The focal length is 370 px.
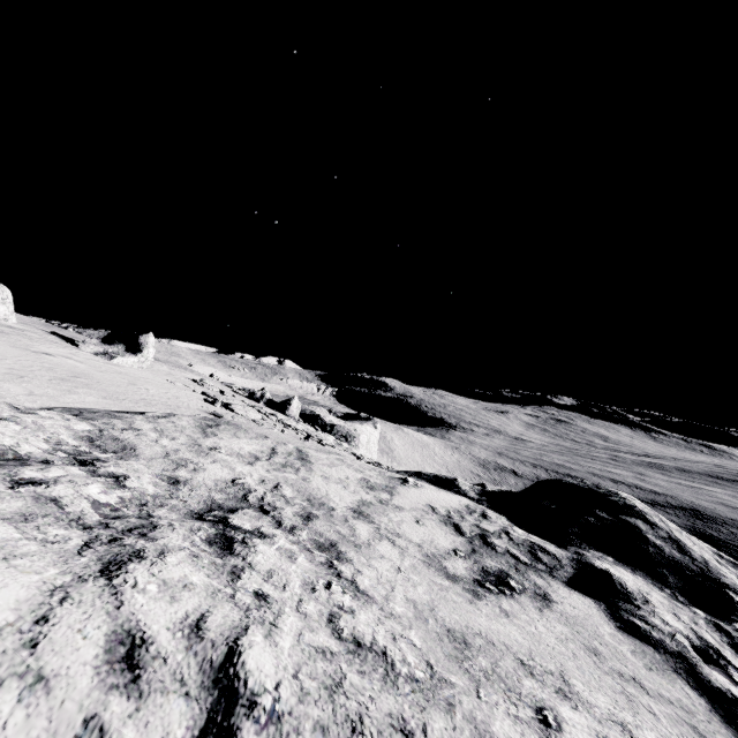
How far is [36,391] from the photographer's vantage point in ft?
32.7

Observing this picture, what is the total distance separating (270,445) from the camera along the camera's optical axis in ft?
34.8

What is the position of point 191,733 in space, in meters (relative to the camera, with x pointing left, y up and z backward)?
(1.27, -2.63, -2.65)

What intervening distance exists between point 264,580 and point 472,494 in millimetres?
9158

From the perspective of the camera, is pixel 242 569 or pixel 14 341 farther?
pixel 14 341

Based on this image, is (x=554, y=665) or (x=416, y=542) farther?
(x=416, y=542)

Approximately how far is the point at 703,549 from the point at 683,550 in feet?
5.95

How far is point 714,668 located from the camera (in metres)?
6.22

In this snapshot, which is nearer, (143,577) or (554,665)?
(143,577)

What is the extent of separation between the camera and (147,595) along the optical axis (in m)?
3.32

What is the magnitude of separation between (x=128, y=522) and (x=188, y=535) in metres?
0.72

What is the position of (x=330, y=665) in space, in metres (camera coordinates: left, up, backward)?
(0.38, -2.90, -3.60)

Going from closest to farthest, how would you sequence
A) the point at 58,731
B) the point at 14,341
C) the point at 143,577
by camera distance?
the point at 58,731 → the point at 143,577 → the point at 14,341

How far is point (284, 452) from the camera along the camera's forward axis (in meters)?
10.4

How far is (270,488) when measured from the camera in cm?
759

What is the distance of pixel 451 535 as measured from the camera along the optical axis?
26.8ft

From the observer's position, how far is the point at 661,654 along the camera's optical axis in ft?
20.2

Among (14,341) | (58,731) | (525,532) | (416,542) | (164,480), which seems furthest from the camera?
(14,341)

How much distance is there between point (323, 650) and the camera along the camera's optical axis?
12.3 feet

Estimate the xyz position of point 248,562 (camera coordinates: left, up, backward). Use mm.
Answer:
(1494, -2394, -4574)

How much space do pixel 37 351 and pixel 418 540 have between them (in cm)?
1655

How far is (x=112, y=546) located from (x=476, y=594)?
5.41m

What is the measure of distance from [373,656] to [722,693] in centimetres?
591
